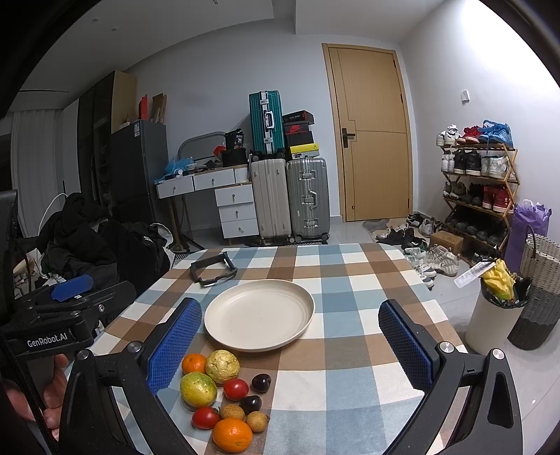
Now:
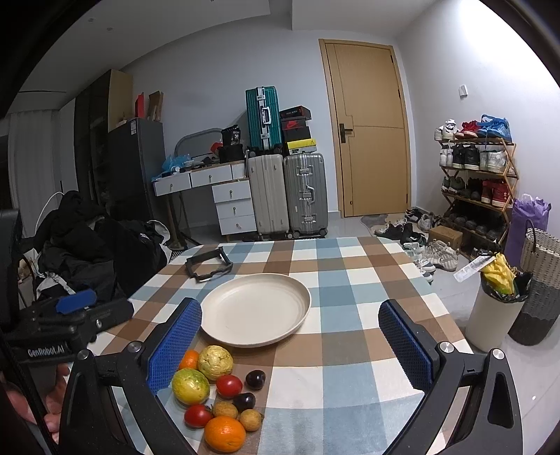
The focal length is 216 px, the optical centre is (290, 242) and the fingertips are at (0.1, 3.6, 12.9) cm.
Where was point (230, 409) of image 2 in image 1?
[237, 411]
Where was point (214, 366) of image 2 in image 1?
[222, 370]
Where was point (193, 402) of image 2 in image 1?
[201, 405]
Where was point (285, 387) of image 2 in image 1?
[289, 390]
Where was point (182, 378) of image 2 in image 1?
[190, 382]
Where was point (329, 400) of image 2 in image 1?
[331, 403]
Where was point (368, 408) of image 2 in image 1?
[368, 410]
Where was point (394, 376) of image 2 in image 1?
[395, 379]
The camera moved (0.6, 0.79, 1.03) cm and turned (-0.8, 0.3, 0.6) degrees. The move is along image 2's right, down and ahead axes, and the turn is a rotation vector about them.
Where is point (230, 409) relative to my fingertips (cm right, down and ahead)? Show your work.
Same point in image 1: (237, 411)
Lens distortion: too large to triangulate
Depth ≈ 17.3 cm
Right of the camera ≈ -6.5 cm
Down from the camera ≈ 17.9 cm
Offset = (right, down, depth) − fingertips = (-6.5, 17.9, 17.3) − (0.1, 3.6, 12.9) = (-6.6, 14.3, 4.4) cm
Between the fingers? no
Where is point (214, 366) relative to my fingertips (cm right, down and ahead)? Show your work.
Same point in image 1: (222, 370)
Lens distortion: too large to triangulate
Depth ≈ 21.5 cm
Right of the camera ≈ -9.1 cm
Down from the camera ≈ 14.8 cm
Offset = (right, down, depth) − fingertips = (-9.1, 14.8, 21.5) − (0.1, 3.6, 12.9) = (-9.2, 11.2, 8.6) cm
Between the fingers? no
